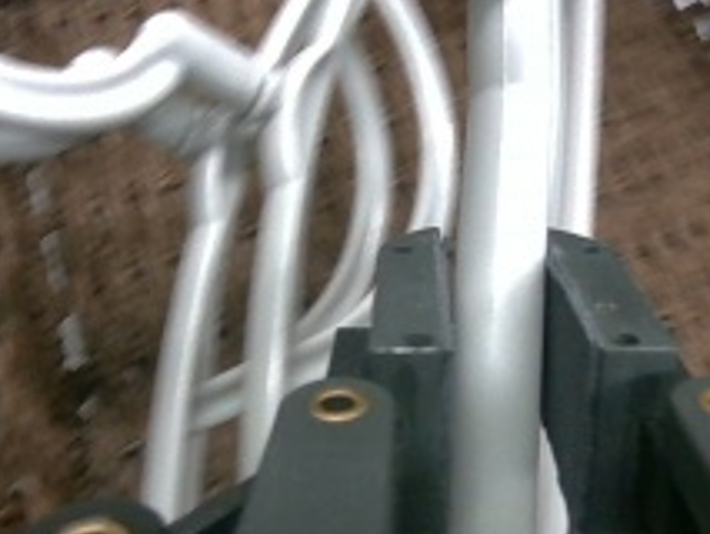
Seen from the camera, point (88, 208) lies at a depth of 0.23 meters.
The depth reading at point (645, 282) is 0.22 meters.
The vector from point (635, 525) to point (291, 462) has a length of 0.04 meters.
